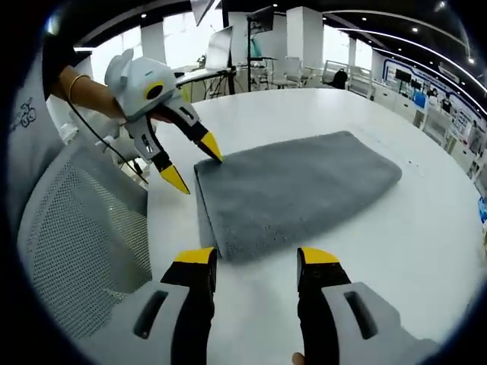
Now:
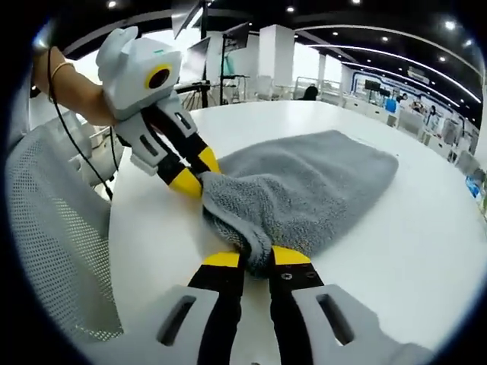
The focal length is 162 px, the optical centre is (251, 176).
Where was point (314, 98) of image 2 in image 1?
[343, 84]
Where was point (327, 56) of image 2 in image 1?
[357, 40]
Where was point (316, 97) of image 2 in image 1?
[345, 83]
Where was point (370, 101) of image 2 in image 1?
[400, 91]
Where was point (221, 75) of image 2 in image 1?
[248, 57]
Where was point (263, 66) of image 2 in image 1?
[291, 48]
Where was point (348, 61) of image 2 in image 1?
[379, 47]
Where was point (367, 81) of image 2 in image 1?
[397, 71]
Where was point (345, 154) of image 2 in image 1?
[349, 159]
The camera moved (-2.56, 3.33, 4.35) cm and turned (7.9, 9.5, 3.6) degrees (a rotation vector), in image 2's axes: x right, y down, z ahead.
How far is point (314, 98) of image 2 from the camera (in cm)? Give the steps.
Same point in image 1: (343, 84)
Lens distortion: too large to triangulate
Estimated depth ≈ 234.3 cm
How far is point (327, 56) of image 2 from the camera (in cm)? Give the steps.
Same point in image 1: (357, 40)
Lens distortion: too large to triangulate
Estimated depth ≈ 447.0 cm
